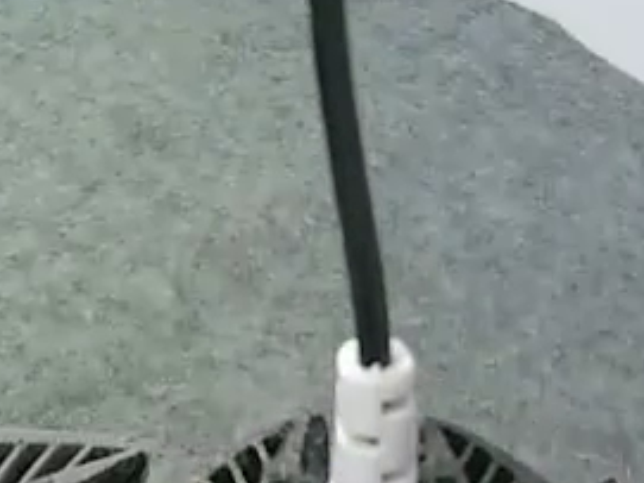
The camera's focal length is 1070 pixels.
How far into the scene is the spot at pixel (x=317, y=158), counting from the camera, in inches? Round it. 18 in.
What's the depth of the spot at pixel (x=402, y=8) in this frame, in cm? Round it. 51 cm.
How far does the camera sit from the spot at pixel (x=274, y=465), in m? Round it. 0.12 m.
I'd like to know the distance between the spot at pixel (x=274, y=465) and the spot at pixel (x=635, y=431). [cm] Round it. 28 cm.
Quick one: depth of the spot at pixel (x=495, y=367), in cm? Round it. 39 cm.
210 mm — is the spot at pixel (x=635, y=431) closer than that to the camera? Nope.
